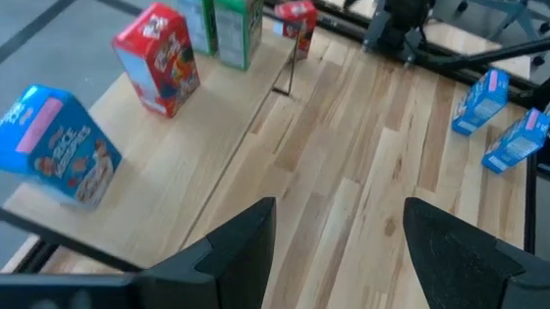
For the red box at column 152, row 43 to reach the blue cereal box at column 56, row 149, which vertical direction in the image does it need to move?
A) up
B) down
B) down
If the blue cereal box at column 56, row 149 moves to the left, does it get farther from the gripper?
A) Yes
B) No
A) Yes
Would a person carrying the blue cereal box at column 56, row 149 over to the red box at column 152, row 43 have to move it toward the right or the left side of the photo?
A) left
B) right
B) right
